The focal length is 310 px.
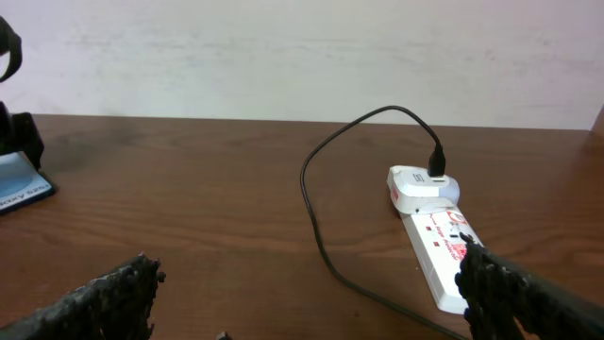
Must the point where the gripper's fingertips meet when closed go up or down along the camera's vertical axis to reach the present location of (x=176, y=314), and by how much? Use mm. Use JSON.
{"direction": "down", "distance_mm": 89}

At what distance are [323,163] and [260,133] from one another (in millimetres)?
147

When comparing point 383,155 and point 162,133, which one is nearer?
point 383,155

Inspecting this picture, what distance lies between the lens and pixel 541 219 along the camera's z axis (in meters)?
0.365

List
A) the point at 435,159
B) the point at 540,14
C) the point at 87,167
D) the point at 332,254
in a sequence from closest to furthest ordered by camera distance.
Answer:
the point at 332,254, the point at 435,159, the point at 87,167, the point at 540,14

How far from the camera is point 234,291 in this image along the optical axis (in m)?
0.278

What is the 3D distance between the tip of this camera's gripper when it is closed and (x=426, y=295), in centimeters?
22.9

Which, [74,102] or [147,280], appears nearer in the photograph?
[147,280]

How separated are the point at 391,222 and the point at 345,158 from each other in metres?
0.153

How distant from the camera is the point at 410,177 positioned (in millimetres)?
357

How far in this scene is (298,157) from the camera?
19.10 inches

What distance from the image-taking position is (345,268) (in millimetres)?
301

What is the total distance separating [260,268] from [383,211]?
167 millimetres

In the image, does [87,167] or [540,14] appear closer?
[87,167]

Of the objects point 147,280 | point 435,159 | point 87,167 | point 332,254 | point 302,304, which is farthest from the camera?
point 87,167

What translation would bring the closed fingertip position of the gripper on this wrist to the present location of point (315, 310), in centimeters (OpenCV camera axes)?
(1.4, 8.7, 16.8)

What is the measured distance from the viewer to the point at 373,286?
28.4 centimetres

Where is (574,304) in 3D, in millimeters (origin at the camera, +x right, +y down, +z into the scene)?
(56, 28, 62)

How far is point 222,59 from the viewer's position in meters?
0.544

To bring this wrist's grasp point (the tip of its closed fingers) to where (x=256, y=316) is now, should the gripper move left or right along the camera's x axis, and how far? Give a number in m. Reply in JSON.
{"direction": "left", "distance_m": 0.036}

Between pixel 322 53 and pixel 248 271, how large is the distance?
0.394 meters

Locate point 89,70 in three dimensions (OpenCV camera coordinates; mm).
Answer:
(-389, -182, 562)

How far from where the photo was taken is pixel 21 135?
0.369 meters

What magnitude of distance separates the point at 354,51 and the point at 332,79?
2.39 inches

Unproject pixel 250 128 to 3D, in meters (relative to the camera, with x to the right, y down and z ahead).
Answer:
(-0.091, -0.074, 0.572)

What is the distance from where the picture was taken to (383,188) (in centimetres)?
41.5

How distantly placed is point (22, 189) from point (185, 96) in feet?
0.954
